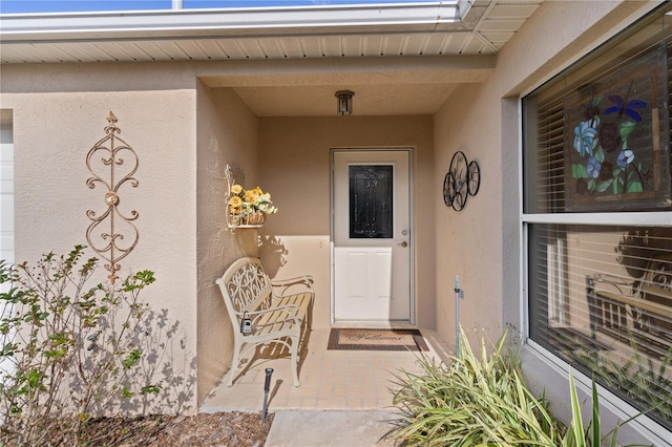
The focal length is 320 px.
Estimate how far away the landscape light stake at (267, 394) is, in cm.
207.2
